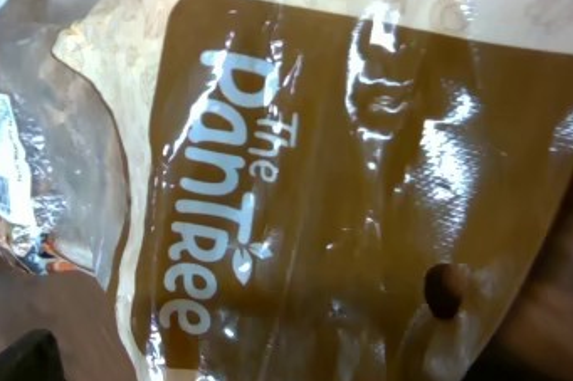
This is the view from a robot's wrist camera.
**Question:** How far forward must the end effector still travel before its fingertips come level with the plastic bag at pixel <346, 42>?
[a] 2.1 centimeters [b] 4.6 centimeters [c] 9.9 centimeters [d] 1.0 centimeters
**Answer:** [d] 1.0 centimeters

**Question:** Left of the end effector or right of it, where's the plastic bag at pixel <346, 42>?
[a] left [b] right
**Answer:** [b] right

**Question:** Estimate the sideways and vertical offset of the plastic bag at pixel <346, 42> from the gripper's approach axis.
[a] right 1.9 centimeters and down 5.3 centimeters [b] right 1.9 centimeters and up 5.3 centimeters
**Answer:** [b] right 1.9 centimeters and up 5.3 centimeters

